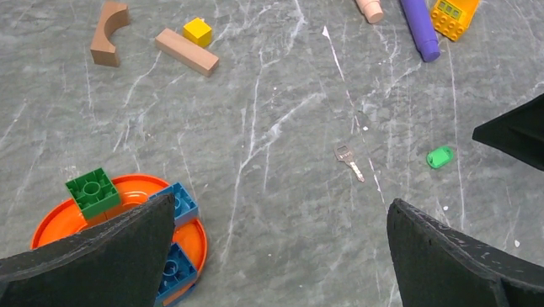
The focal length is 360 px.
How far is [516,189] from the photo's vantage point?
1.578 ft

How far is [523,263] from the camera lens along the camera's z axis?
0.08 m

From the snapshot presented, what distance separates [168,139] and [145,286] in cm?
29.7

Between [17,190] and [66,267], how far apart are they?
0.33m

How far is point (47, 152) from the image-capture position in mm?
373

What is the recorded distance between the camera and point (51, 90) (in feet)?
1.32

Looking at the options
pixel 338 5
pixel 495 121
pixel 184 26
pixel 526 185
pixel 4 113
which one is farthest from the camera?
pixel 338 5

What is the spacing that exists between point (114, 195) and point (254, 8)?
1.096ft

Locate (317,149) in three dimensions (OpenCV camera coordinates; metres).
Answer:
(0.055, -0.005, 0.440)

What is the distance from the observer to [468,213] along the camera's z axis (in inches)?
17.57

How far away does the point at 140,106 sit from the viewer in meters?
0.42

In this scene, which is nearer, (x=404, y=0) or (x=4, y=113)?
(x=4, y=113)

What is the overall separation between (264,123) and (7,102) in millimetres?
268

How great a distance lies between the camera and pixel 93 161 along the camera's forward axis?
1.238ft

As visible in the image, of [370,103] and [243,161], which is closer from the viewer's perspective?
[243,161]

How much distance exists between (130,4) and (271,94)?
214 millimetres

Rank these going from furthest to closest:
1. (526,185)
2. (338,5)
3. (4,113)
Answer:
(338,5) > (526,185) > (4,113)

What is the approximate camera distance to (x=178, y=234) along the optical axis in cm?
33.3

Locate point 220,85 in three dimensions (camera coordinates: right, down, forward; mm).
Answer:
(-62, -83, 451)

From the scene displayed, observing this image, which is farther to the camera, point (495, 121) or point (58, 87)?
point (58, 87)

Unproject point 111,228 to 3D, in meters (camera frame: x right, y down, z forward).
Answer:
(-0.047, 0.022, 0.109)

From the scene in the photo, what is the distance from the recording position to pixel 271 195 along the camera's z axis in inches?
15.80

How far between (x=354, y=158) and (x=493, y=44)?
38.5 centimetres
